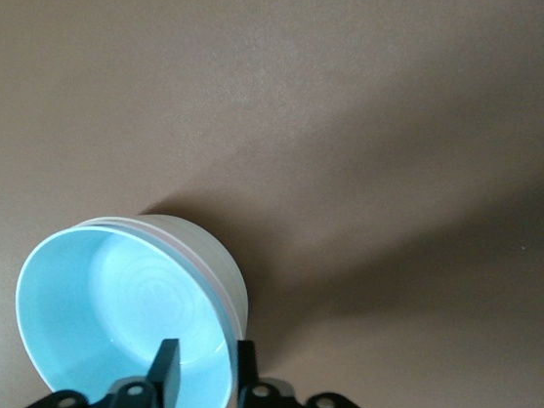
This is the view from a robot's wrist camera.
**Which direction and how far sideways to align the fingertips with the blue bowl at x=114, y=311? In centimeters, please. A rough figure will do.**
6 centimeters to the left.

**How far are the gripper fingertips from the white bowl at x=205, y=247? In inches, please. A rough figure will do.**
roughly 2 inches

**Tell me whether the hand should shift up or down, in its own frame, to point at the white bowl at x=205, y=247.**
You'd move up.

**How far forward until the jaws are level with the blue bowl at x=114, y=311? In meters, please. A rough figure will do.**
0.06 meters along the approach axis.

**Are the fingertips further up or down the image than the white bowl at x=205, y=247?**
In the image, the fingertips appear further down.

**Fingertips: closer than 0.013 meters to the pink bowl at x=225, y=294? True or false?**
false

